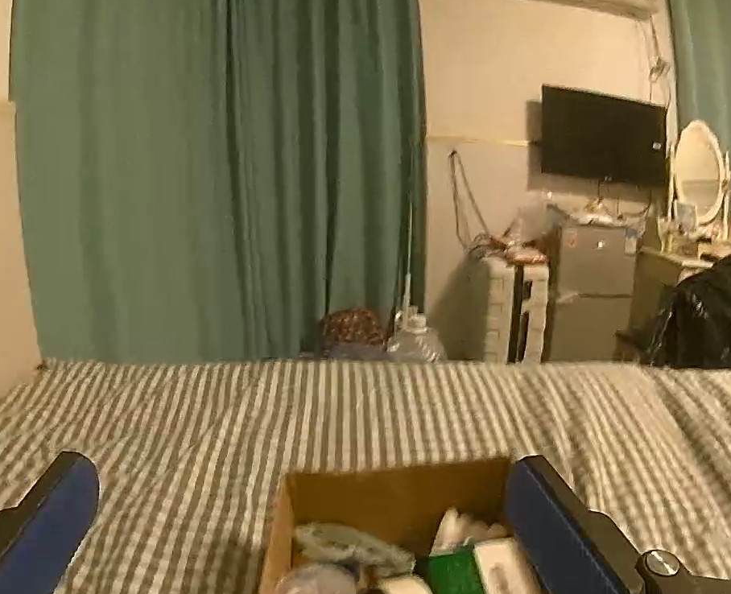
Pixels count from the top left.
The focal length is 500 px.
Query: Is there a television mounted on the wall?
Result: Yes, a television is mounted on the wall.
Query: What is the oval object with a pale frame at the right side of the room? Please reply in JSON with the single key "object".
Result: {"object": "mirror"}
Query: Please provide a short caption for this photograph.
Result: A bedroom seen from the gripper
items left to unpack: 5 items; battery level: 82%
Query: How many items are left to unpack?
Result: There are 5 items left to unpack.
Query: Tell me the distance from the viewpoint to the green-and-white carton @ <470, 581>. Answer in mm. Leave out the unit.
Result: 326
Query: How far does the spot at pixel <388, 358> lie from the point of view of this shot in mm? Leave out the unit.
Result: 1827
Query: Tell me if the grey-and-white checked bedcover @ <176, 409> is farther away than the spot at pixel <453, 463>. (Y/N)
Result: Y.
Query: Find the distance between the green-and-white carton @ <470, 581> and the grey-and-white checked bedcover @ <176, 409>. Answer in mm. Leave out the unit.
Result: 519
